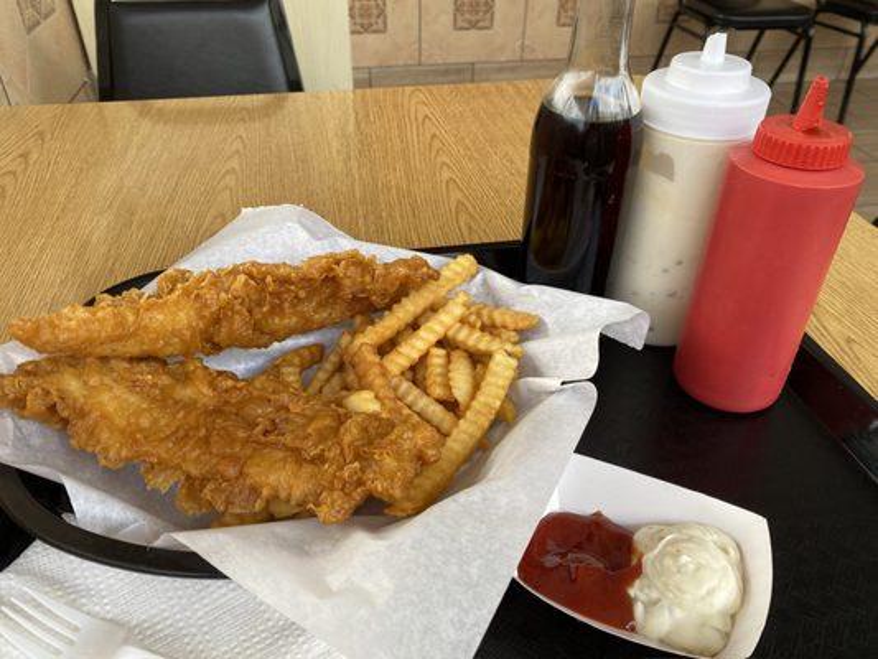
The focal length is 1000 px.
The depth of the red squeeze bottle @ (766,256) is four hundred ninety-three millimetres.
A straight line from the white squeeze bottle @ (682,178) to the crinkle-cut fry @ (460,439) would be one hundred eighty-six millimetres long.
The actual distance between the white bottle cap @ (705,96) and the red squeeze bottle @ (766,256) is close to eighty-six millimetres.
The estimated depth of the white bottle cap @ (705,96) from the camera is five hundred four millimetres.
